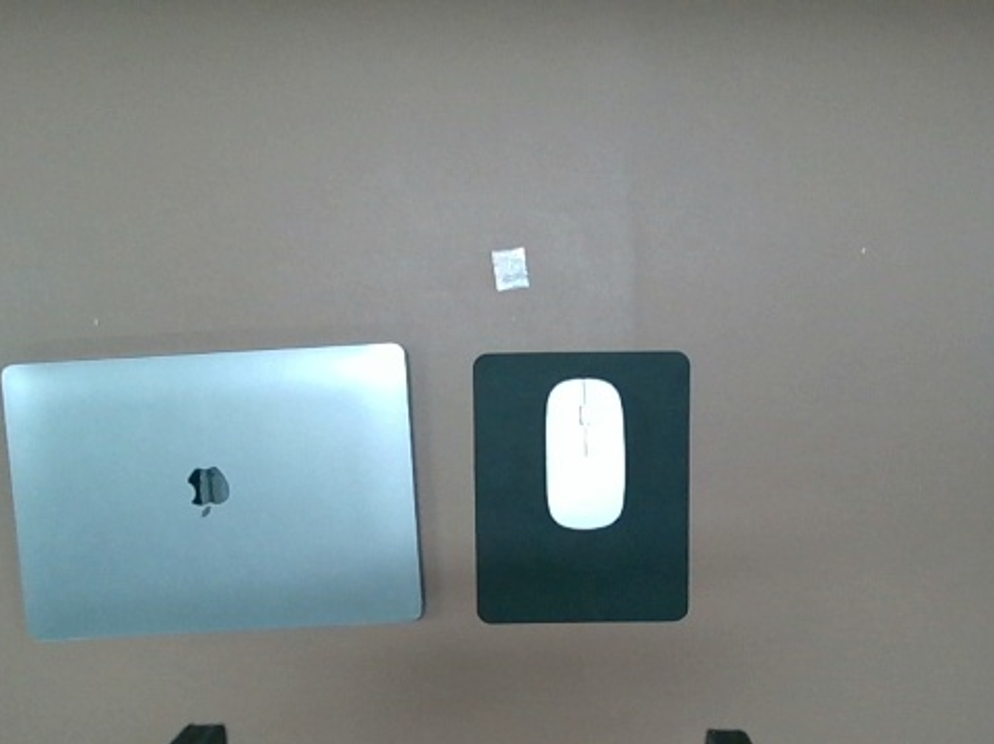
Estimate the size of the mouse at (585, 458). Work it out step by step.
Physical size ~ 11.3 cm
Opposite edges: (585, 380), (585, 528)
Size in pixels = 528 - 380 = 148 px
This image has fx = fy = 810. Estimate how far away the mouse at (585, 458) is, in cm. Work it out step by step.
Distance from the camera = focal length * physical size / size in pixels = 810 * 11.3 / 148 = 61.8 cm
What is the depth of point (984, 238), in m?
0.60
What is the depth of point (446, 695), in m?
0.63
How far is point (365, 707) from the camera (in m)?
0.63
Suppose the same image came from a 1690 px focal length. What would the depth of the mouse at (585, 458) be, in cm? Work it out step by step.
Distance from the camera = focal length * physical size / size in pixels = 1690 * 11.3 / 148 = 129.0 cm
